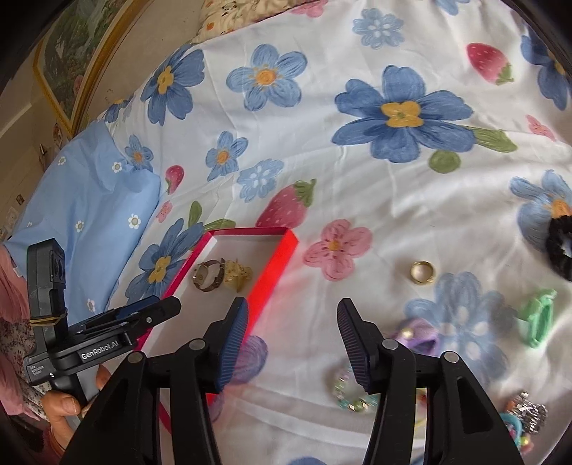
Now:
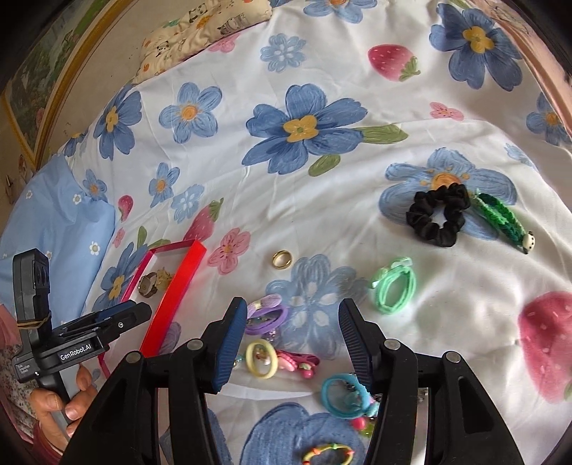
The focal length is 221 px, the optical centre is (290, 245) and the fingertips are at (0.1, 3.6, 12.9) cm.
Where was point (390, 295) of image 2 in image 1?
[538, 329]
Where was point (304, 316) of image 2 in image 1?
[456, 347]
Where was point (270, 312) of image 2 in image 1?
[421, 343]
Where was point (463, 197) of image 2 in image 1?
out of view
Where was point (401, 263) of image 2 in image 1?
[548, 296]
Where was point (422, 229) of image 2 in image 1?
[561, 261]
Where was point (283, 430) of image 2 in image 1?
out of view
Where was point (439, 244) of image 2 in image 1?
[568, 278]
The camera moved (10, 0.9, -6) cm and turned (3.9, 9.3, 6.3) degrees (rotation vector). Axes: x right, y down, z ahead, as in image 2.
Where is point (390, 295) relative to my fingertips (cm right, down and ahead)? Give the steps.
Match in image 1: (538, 329)
Lens distortion: too large to triangulate
Depth by eye: about 16.3 cm
Right of the camera: about 8.1 cm
Down from the camera: about 4.1 cm
From the fingertips = (right, down, depth) - fingertips = (8.1, 4.1, 16.3) - (0.1, 3.6, 12.9) = (8.0, 0.5, 3.4) cm
Between the fingers? no
